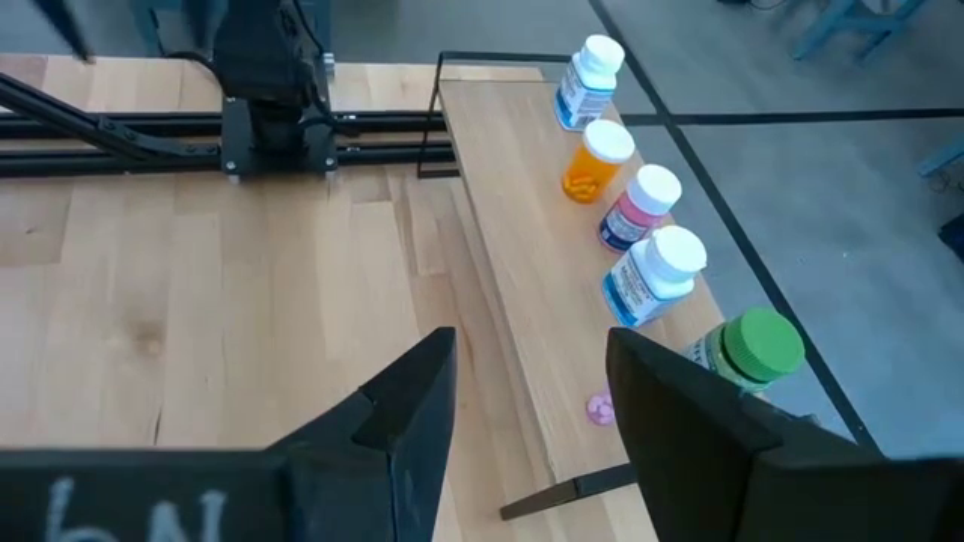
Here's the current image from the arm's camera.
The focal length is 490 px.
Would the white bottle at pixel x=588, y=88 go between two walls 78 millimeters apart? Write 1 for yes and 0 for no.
1
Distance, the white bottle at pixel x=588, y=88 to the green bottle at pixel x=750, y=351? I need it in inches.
roughly 11.6 inches
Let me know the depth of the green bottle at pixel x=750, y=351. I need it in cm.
roughly 29.3 centimeters
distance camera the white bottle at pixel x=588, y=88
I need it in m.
roughly 0.473 meters
